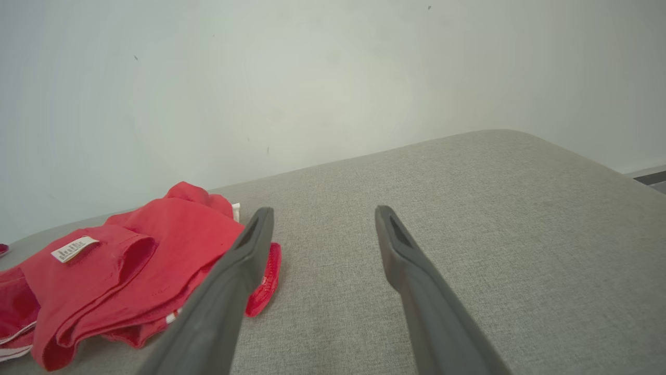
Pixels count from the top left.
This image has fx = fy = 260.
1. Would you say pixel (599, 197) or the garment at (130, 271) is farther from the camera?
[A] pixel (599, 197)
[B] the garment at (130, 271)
A
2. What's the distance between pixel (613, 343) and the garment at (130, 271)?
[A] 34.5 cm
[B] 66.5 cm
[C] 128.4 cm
A
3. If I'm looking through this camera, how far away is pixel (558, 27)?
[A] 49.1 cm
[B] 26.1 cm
A
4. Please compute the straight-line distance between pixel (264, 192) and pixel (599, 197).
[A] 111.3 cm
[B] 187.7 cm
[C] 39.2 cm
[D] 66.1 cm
C
